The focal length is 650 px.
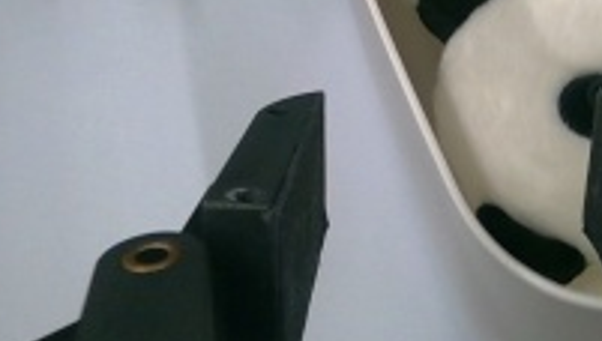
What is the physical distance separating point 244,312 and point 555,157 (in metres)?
0.151

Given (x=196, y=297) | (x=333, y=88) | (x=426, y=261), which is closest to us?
(x=196, y=297)

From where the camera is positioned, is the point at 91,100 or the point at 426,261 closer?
the point at 426,261

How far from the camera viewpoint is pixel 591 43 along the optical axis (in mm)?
189

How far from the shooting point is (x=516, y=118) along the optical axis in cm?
20.5

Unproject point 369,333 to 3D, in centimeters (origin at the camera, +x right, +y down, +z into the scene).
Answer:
(2.9, 6.5, 27.0)

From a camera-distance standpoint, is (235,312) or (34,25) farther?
(34,25)

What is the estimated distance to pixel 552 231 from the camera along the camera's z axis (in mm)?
209

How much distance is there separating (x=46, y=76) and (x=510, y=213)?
0.254 meters

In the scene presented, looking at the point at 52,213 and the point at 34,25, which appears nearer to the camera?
the point at 52,213

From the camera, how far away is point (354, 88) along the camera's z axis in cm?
31.8

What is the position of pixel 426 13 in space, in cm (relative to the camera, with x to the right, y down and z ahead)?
(5.2, -6.6, 26.3)

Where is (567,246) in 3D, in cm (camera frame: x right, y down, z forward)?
(8.9, 2.6, 21.1)

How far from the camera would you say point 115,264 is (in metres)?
0.071

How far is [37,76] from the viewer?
0.358 meters

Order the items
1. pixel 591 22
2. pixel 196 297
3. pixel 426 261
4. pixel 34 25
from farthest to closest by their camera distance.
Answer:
1. pixel 34 25
2. pixel 426 261
3. pixel 591 22
4. pixel 196 297

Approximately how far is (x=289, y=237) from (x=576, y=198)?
151mm

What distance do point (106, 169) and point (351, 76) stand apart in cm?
12.5

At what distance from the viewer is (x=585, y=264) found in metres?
0.211

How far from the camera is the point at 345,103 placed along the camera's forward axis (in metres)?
0.316

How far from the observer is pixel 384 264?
280mm

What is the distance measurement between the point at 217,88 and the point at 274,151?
0.253 m
